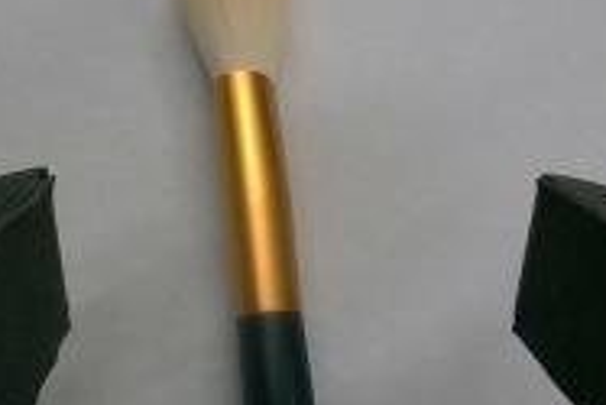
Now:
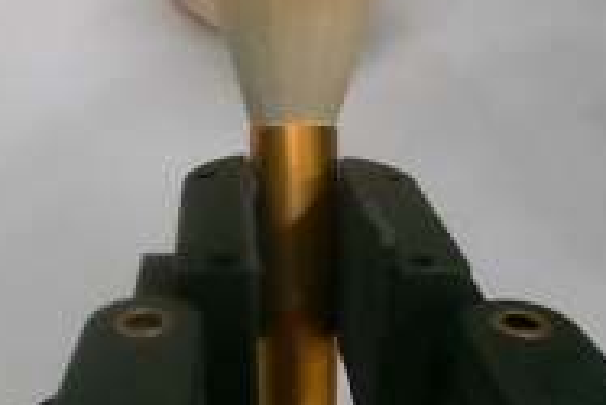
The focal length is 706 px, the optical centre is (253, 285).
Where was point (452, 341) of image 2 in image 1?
on the gripper
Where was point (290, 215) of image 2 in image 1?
moved
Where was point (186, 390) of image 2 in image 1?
on the gripper
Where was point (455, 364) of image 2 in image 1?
on the gripper
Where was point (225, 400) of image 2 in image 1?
on the gripper
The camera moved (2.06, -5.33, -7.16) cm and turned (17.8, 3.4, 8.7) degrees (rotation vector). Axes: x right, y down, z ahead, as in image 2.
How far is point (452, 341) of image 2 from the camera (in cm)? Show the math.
Same point in image 1: it moves with the camera, so can't triangulate
Depth ≈ 8.1 cm
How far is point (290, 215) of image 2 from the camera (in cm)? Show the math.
Same point in image 1: it moved, so can't triangulate
Depth ≈ 9.8 cm
